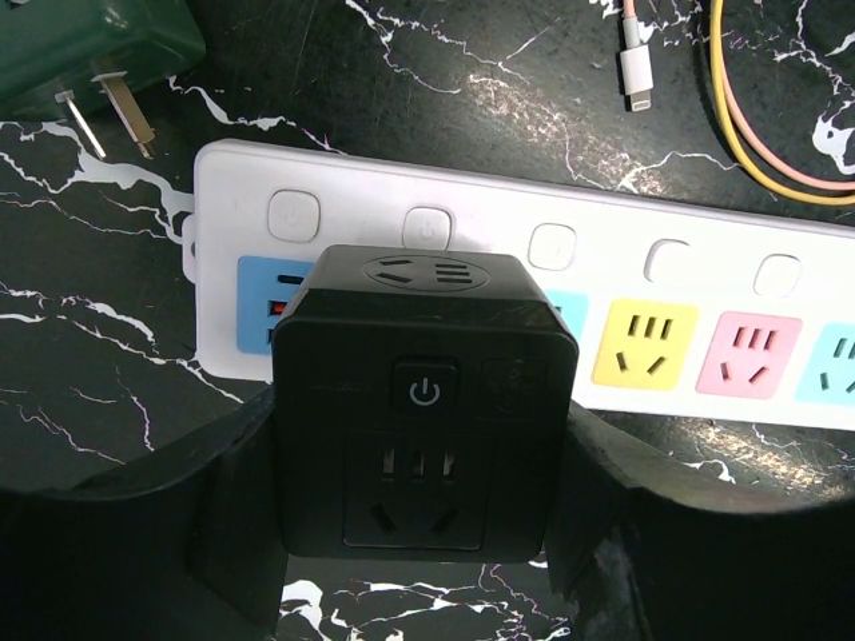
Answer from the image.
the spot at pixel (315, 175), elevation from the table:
3.0 cm
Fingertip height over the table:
6.4 cm
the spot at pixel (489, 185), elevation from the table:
2.9 cm
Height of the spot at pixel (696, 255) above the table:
3.0 cm
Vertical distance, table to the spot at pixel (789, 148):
0.0 cm
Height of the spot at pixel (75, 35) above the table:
5.7 cm
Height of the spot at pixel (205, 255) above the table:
3.1 cm
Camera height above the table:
19.6 cm
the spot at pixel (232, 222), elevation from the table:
3.1 cm
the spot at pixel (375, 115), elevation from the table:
0.0 cm
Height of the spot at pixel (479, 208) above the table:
3.0 cm
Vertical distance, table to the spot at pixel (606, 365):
3.0 cm
